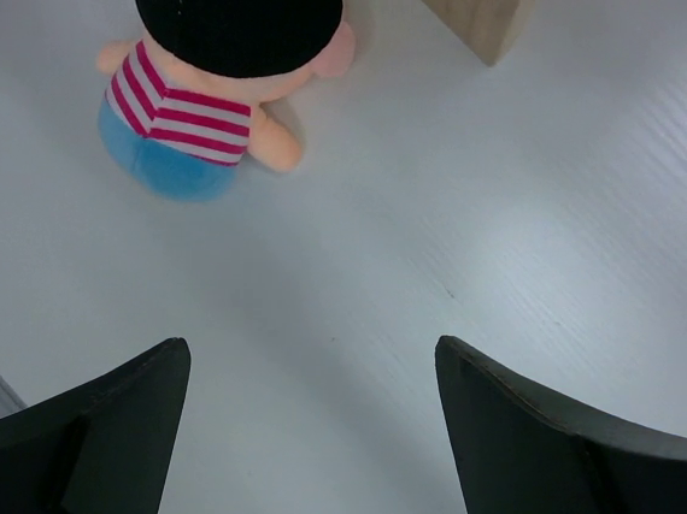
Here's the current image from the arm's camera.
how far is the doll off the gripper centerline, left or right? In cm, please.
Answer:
left 7.1 centimetres
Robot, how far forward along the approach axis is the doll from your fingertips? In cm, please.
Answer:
15.8 centimetres
